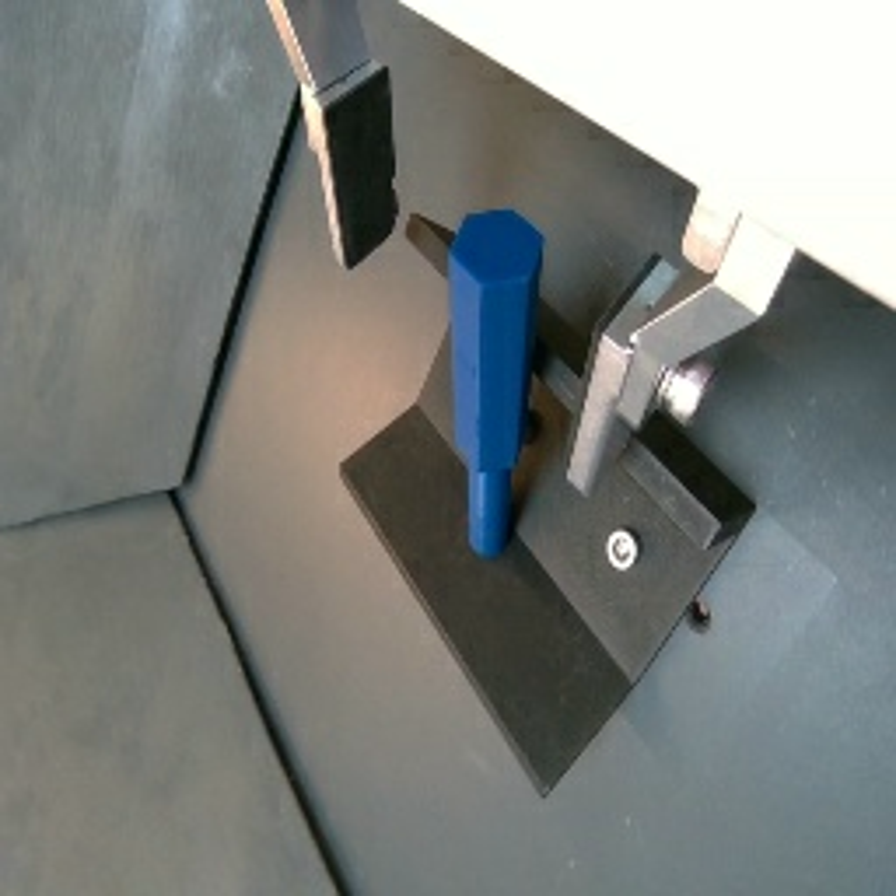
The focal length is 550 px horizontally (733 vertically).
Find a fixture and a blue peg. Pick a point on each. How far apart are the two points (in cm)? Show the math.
Fixture: pixel (561, 621), depth ≈ 19.0 cm
Blue peg: pixel (488, 369), depth ≈ 13.8 cm
Gap in the image plane ≈ 6.8 cm
Depth gap = 19.0 − 13.8 = 5.2 cm
Total distance = √(gap in the image plane² + depth gap²) = √(6.8² + 5.2²) = 8.6 cm
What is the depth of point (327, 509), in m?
0.287
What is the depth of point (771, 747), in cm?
16.1
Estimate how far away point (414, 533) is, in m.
0.208
